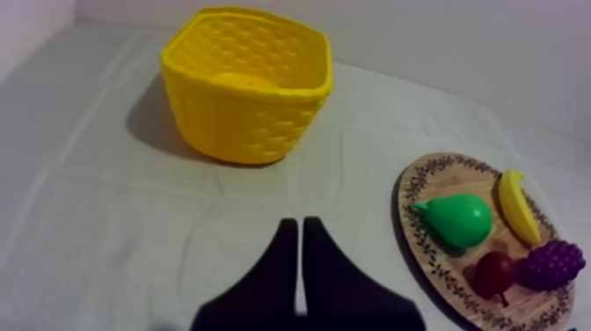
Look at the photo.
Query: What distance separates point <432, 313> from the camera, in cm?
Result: 30.9 cm
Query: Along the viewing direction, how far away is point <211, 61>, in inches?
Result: 19.4 in
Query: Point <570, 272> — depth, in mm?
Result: 329 mm
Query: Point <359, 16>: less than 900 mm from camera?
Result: yes
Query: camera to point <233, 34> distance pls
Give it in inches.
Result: 19.0 in
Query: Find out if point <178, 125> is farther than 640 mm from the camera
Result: no
